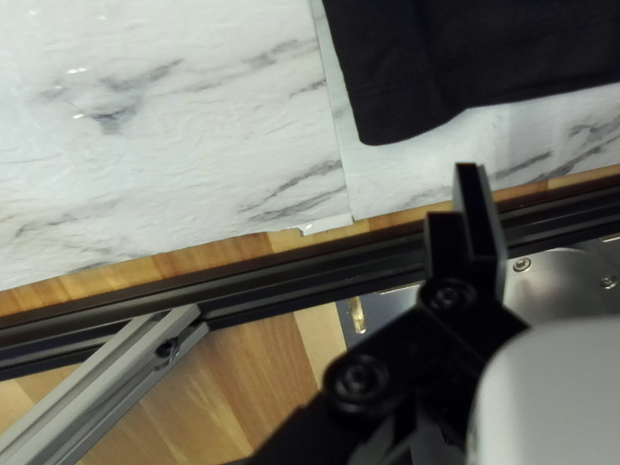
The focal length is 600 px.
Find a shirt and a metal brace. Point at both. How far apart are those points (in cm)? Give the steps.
Shirt: pixel (403, 98), depth: about 21.9 cm
Metal brace: pixel (82, 402), depth: about 22.8 cm
Difference in the image plane: about 16.6 cm
Depth difference = 22.8 - 21.9 = 0.9 cm
Total distance = sqrt(difference in the image plane^2 + depth difference^2) = sqrt(16.6^2 + 0.9^2) = 16.6 cm
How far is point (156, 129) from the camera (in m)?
0.223
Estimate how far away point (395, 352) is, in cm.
10.1
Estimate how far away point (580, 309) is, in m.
0.282
